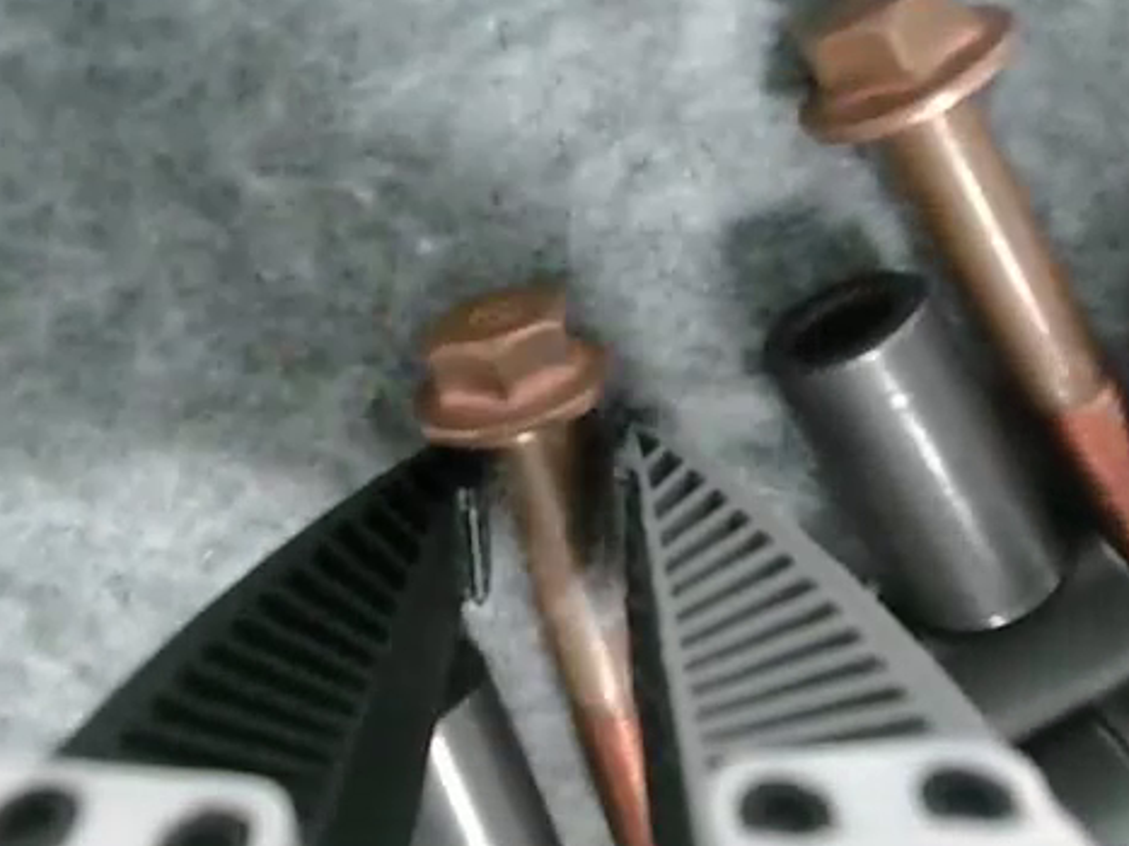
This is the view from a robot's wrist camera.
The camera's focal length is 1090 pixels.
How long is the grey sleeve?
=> It's about 40mm long.
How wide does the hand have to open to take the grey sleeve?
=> 19mm
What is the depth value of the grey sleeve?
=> Maybe 112mm.
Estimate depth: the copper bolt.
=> 111mm.
